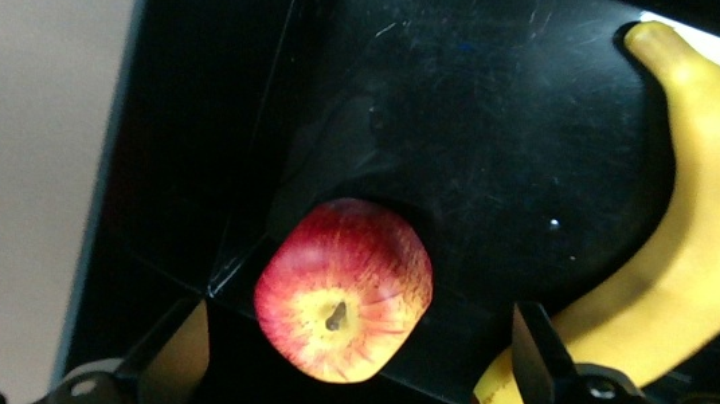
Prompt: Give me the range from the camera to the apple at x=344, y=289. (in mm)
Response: 195 millimeters

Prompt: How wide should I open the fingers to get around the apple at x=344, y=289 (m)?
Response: 0.059 meters

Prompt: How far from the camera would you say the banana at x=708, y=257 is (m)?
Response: 0.194 meters

